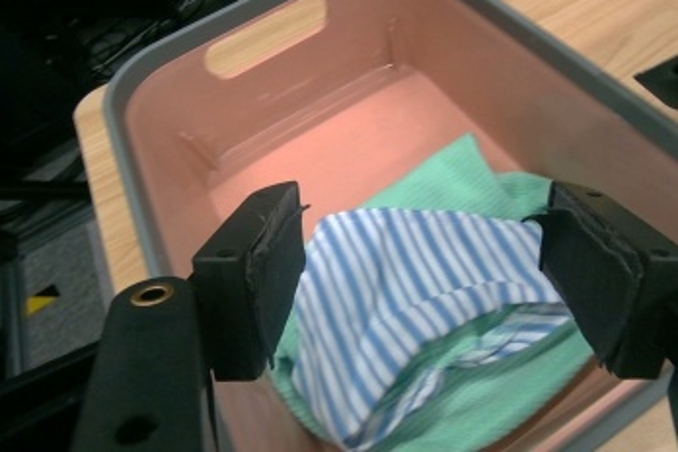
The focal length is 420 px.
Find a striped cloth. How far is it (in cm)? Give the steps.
Pixel: (412, 271)
Edge pixels: (296, 365), (521, 222)
Span in pixels = √((521 - 296)² + (365 - 222)²) = 267 px
Real span ≈ 13.0 cm
Depth = focal length · real span / span in pixels = 420 · 13.0 / 267 = 20.4 cm
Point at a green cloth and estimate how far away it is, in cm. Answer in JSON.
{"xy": [489, 398], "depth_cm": 19.0}
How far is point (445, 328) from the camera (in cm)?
18.2
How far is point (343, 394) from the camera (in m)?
0.174
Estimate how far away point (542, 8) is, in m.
0.332
